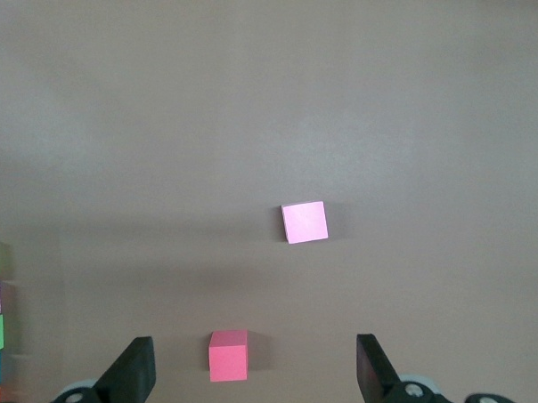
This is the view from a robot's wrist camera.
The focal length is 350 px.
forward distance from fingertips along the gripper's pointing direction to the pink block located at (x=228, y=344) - 0.377m
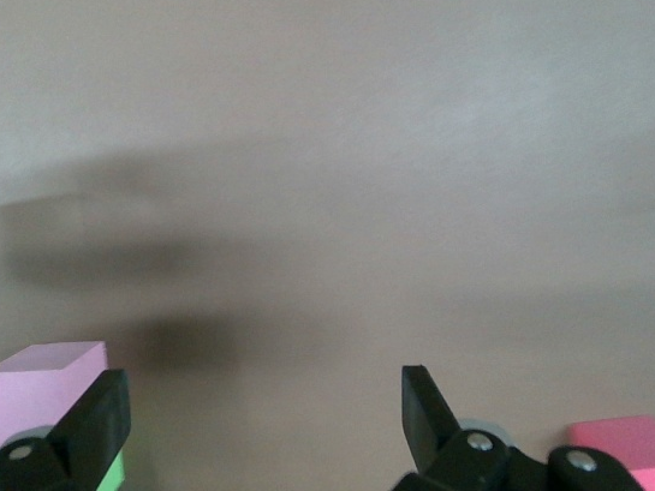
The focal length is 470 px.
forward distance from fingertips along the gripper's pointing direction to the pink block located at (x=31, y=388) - 0.145m
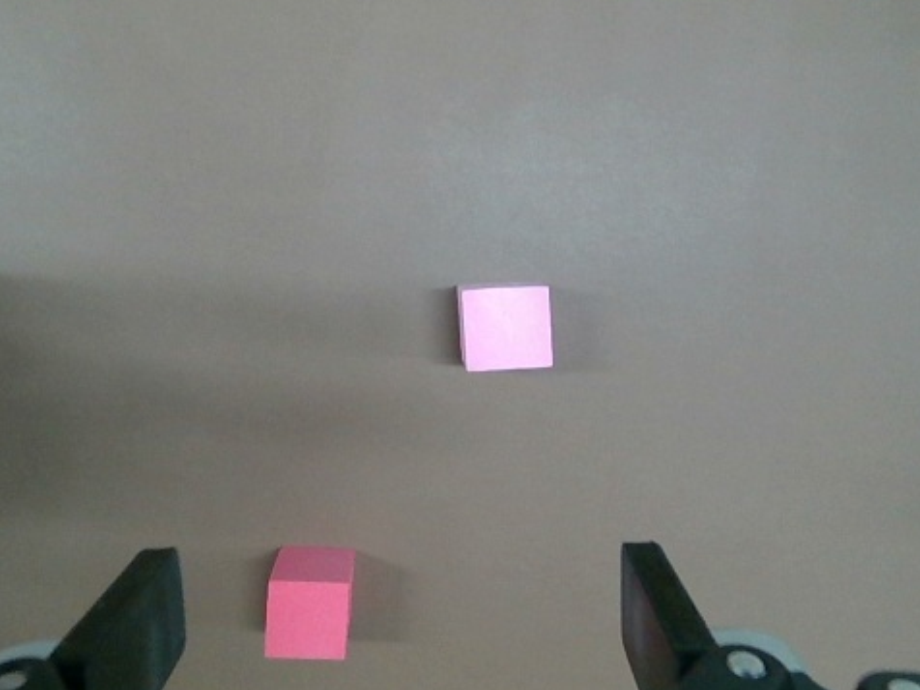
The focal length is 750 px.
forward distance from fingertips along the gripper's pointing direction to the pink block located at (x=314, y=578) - 0.366m
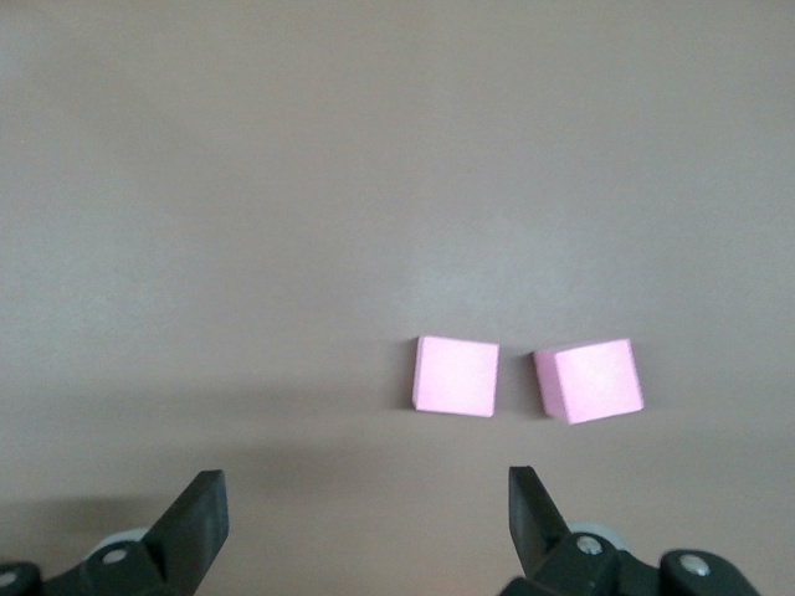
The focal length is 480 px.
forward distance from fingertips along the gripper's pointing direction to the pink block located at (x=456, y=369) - 0.224m
